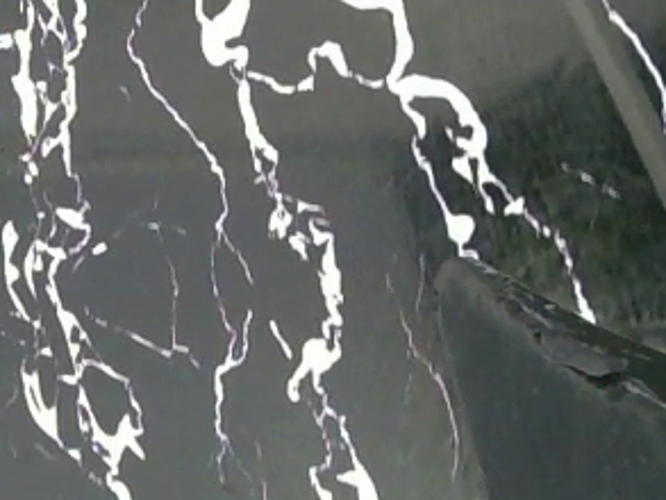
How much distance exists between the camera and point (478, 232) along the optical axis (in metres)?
0.231

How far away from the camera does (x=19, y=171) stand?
30.7 centimetres

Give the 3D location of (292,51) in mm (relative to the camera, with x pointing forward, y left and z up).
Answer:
(250, 12, 57)

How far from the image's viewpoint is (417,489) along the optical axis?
0.247 metres

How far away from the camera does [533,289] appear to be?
226 mm

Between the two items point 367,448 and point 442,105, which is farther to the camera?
point 367,448

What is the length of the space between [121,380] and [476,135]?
14.4 cm

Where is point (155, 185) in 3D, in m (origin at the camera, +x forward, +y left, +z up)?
(0.278, 0.057, 0.021)

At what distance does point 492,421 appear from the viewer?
133 millimetres

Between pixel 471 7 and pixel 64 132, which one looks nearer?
pixel 471 7

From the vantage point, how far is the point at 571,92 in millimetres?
217

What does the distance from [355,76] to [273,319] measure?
0.074 m

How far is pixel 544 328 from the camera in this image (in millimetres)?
115

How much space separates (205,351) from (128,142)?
0.072 metres

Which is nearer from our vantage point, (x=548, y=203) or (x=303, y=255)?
(x=548, y=203)

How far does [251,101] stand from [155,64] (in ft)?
0.126

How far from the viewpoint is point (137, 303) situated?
287 millimetres

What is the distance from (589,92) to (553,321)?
114 mm

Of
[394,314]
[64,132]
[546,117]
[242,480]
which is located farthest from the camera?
[64,132]

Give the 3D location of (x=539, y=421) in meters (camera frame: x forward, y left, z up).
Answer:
(0.116, -0.025, -0.021)

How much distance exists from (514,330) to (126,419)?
199 millimetres

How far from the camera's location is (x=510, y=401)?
126 mm

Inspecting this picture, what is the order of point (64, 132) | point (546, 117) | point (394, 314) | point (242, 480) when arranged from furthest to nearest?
point (64, 132) > point (242, 480) > point (394, 314) > point (546, 117)
